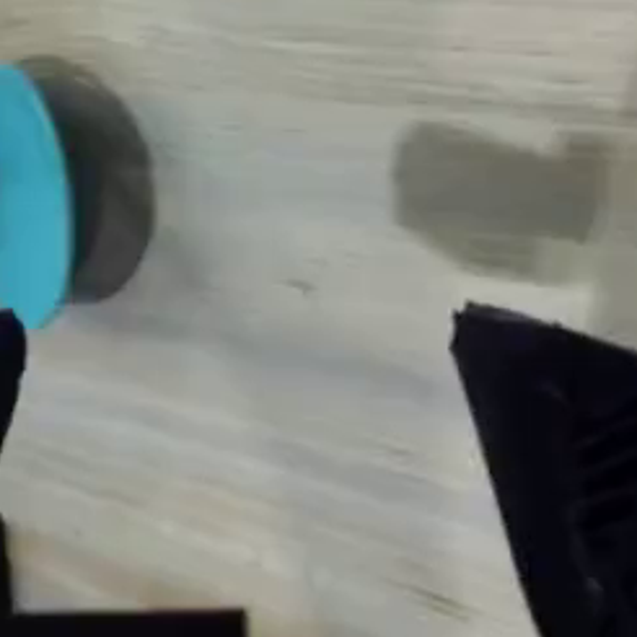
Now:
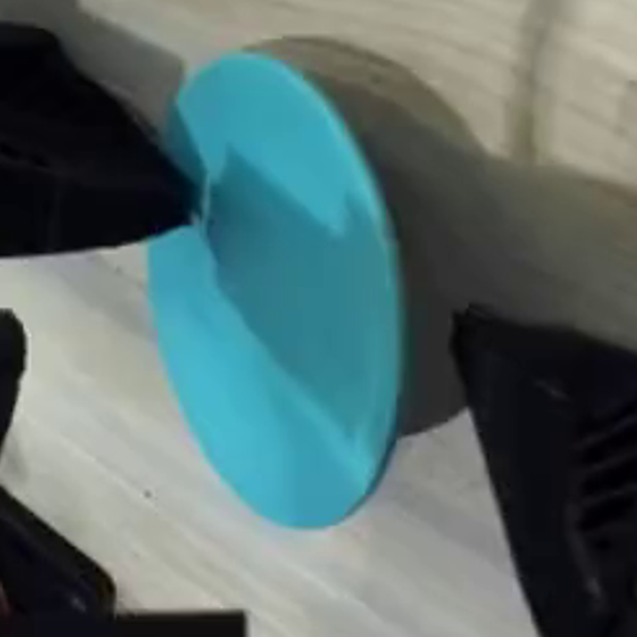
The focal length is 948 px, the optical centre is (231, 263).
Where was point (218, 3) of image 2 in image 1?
out of view
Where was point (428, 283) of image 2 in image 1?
[110, 175]
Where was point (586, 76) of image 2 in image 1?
[138, 31]
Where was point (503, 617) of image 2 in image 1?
[210, 384]
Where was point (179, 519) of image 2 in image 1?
[28, 430]
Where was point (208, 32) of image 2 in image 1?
out of view
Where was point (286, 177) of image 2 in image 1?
[14, 122]
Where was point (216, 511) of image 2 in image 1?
[47, 408]
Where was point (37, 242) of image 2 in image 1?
out of view
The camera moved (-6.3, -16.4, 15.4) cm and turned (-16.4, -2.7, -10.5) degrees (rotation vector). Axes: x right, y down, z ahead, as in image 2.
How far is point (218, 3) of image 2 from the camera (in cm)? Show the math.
Same point in image 1: out of view, so can't triangulate
Estimated depth ~ 23.6 cm
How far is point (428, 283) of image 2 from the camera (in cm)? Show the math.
Same point in image 1: (110, 175)
Lens distortion: small
Corrected for the turn = (110, 175) rotated by (16.4, 2.7, 10.5) degrees = (193, -130)
Disparity in y = -130 - 283 = -413 px
Pixels from centre = -130 - 263 = -393 px
Depth = (focal length * move down - pixels from centre * move ahead) / disparity = (948 * (-16.4) - (-393) * 15.4) / (-413) = (-15547.2 - (-6052.2)) / (-413) = -9495 / (-413) = 23.0 cm
